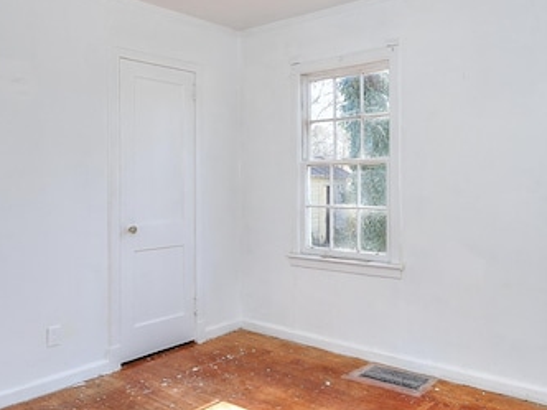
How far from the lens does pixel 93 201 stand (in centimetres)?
353

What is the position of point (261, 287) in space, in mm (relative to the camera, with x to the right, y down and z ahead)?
(-86, 694, 4376)

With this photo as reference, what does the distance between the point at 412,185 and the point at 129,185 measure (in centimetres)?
199

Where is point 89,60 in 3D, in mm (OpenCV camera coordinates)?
(-1200, -968, 3477)

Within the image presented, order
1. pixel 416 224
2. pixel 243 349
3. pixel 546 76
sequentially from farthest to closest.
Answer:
pixel 243 349 → pixel 416 224 → pixel 546 76

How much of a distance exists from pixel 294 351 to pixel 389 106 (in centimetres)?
198

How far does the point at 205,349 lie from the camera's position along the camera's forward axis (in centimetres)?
402

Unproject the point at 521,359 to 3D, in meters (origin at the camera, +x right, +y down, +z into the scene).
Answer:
(1.49, 0.92, 2.92)

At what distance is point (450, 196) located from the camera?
3.18m

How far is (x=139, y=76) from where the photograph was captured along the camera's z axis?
374 centimetres

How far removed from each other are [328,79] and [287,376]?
221 centimetres

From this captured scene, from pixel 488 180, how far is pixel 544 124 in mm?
461

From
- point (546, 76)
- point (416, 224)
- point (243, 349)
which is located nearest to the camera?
point (546, 76)

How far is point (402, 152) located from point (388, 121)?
0.92ft

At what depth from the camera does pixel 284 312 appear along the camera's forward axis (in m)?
4.21

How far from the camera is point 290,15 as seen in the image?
3.95m

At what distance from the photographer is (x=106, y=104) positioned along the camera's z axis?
356 cm

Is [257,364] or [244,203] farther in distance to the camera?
[244,203]

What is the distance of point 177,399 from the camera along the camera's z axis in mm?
3165

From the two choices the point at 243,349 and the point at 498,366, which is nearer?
the point at 498,366

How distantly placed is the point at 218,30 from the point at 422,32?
178cm

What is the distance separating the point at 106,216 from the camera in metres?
3.60

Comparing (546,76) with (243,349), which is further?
(243,349)
